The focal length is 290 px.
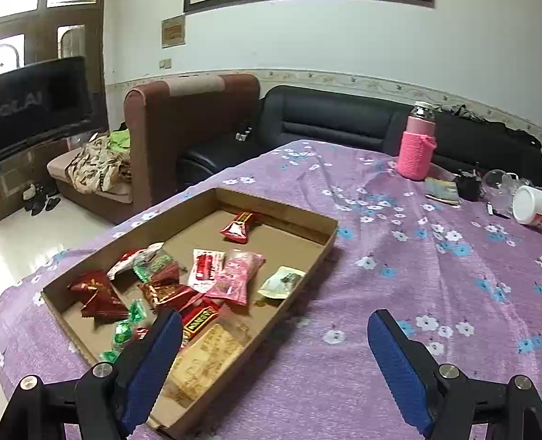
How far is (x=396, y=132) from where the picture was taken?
1.383 metres

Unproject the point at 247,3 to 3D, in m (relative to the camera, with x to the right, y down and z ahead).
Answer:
(-0.177, -1.613, 1.665)

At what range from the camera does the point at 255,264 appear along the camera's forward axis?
32.0 centimetres

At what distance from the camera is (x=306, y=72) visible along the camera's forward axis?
174.4cm

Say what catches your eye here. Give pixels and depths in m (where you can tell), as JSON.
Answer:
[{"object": "biscuit pack", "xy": [205, 360], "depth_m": 0.201}, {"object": "pink bottle", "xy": [417, 147], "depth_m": 0.577}, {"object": "shallow cardboard tray", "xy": [312, 260]}, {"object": "desk", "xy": [465, 286], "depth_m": 0.303}, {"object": "white cup", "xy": [535, 205]}]

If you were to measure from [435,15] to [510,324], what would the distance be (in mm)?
1783

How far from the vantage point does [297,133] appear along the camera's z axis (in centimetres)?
165.5

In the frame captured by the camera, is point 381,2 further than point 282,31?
No

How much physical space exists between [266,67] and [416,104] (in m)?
1.587

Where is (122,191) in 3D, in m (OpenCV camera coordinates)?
(-0.877, -0.176, 1.526)

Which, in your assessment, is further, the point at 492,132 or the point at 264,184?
the point at 492,132

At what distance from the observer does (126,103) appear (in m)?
1.228

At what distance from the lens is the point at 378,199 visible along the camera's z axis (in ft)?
1.665

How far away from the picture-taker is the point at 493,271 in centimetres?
32.1

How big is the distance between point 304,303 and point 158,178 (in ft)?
4.387

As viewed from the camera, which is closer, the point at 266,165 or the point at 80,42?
the point at 266,165

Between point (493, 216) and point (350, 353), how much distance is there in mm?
494

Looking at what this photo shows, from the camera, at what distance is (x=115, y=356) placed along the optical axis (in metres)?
0.197
